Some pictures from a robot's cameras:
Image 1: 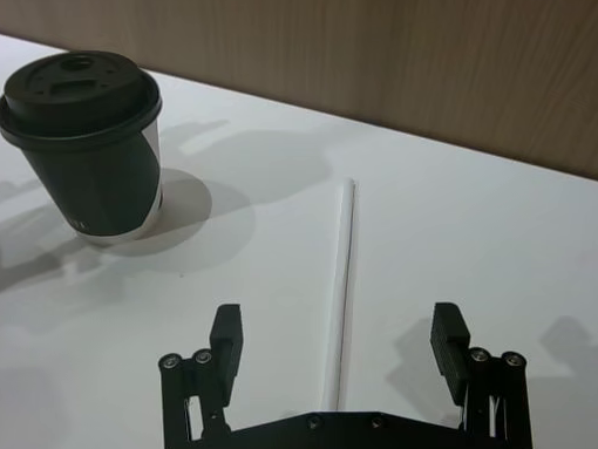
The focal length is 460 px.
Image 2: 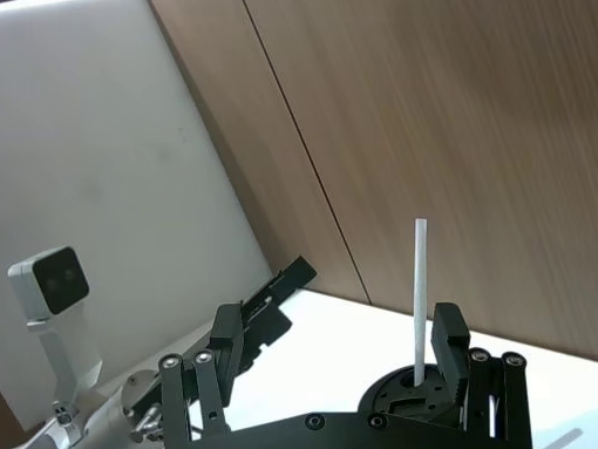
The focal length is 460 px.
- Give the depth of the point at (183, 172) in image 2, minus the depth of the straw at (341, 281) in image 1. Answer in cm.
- 48.6 cm.
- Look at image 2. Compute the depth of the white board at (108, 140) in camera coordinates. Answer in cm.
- 71.9 cm.
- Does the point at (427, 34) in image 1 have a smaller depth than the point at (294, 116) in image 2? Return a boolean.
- True
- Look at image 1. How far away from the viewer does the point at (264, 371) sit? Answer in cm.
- 24.5 cm.
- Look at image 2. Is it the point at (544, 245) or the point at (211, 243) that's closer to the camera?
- The point at (544, 245).
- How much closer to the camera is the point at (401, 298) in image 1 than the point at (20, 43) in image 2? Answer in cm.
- 37.7 cm.
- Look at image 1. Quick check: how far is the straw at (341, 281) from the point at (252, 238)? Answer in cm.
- 6.7 cm.
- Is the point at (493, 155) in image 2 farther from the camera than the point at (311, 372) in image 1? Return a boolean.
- True
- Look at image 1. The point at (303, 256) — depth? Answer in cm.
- 30.2 cm.
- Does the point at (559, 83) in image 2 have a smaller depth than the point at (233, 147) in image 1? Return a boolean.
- True
